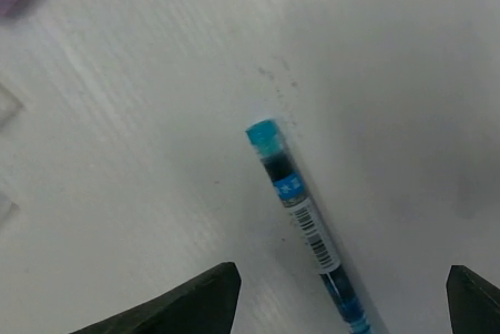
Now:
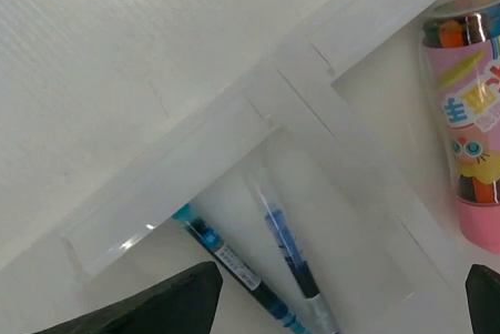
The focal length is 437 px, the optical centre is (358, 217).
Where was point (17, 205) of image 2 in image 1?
out of view
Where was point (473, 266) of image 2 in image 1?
on the gripper
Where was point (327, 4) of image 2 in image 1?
out of view
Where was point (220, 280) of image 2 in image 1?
on the gripper
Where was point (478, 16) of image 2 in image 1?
out of view
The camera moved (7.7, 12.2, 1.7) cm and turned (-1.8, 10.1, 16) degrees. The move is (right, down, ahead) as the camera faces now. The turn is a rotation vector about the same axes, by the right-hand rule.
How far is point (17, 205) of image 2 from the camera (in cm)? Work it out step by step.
Same point in image 1: out of view, so can't triangulate
Estimated depth ≈ 18.5 cm
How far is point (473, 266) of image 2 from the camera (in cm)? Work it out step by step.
Same point in image 1: it moves with the camera, so can't triangulate
Estimated depth ≈ 14.2 cm
